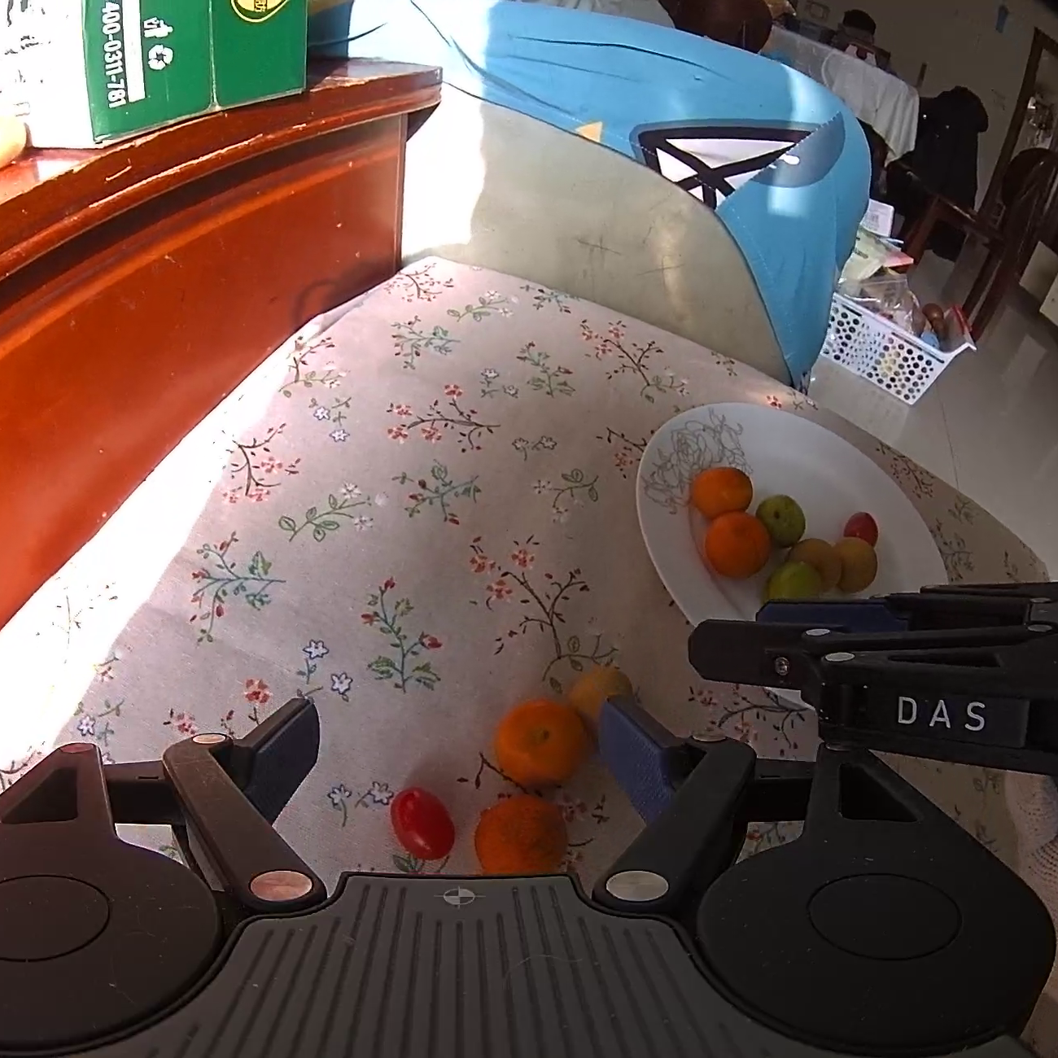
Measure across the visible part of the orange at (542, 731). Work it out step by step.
True size ≈ 3.3 cm
Endpoints: (542, 698), (542, 788)
Size in the image = 788 − 698 = 90 px
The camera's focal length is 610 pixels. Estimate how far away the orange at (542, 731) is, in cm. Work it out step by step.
Distance = focal length × true size ÷ size in the image = 610 × 3.3 ÷ 90 = 22.4 cm
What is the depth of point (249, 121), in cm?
21.8
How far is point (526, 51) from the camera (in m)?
0.29
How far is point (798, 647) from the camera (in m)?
0.14
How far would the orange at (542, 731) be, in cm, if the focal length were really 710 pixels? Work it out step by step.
Distance = focal length × true size ÷ size in the image = 710 × 3.3 ÷ 90 = 26.0 cm
